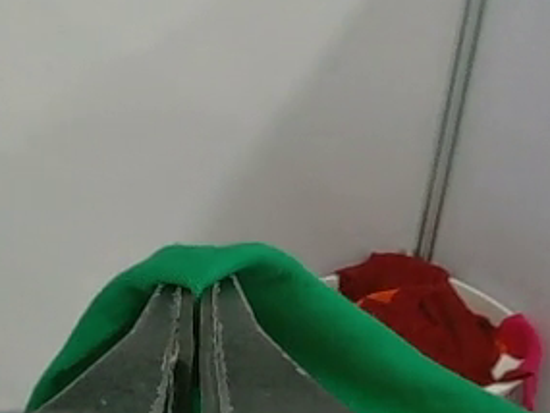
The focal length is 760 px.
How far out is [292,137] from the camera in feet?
3.635

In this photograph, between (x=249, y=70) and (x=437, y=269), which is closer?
(x=249, y=70)

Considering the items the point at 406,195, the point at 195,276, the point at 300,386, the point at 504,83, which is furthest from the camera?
the point at 406,195

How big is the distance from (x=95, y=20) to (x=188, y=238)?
1.126 feet

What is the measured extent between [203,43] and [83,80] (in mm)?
166

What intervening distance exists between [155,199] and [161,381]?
0.944 m

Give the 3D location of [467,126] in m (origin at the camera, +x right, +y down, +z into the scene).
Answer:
(0.304, -0.128, 1.234)

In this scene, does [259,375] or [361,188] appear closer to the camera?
[259,375]

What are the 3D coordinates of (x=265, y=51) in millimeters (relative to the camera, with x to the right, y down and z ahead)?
(-15, -211, 1023)

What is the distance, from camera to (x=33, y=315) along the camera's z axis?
98.5cm

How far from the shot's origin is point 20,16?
32.54 inches

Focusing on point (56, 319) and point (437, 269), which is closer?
point (56, 319)

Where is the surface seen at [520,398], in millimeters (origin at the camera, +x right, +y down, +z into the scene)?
(328, 259, 1059)

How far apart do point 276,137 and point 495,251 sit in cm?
40.2

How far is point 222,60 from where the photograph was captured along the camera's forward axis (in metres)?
0.993

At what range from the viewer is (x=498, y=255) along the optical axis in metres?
1.216

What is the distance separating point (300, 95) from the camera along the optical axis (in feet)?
3.558

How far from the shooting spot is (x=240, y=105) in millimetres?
1035

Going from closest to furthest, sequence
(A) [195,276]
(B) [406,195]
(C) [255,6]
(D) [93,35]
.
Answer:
(A) [195,276]
(D) [93,35]
(C) [255,6]
(B) [406,195]

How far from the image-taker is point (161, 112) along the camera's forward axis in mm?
973

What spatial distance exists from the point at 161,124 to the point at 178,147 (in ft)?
0.146

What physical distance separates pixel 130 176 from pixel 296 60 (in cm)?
28.3

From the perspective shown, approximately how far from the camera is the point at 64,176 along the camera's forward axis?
36.70 inches
